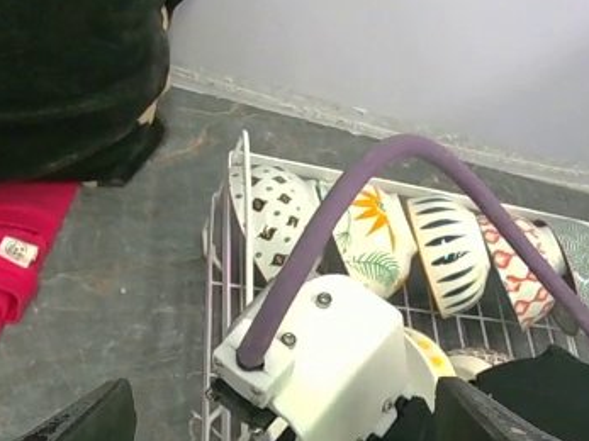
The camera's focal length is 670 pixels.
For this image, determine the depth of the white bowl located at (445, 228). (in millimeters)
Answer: approximately 542 mm
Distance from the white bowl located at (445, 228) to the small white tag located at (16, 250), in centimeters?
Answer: approximately 34.3 cm
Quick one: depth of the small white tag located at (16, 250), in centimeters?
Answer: approximately 51.7 cm
